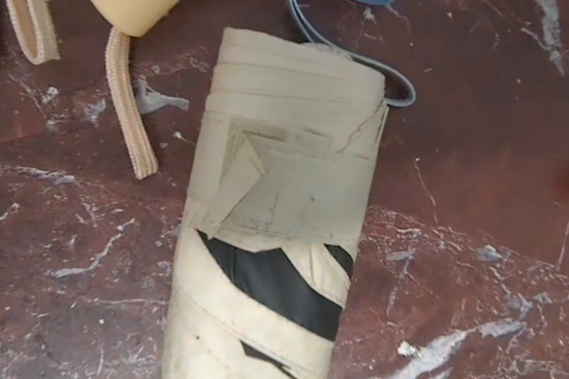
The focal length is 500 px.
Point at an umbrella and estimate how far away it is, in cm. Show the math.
Position in the image: (288, 143)
Edges: (173, 277), (341, 312)
Size in pixels = √((341 - 173)² + (312 - 277)²) = 172 px
Real size ≈ 6.3 cm
Distance from the camera = focal length · real size / size in pixels = 500 · 6.3 / 172 = 18.3 cm
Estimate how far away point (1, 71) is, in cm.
19.9
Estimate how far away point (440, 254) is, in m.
0.226
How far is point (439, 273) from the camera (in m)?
0.226
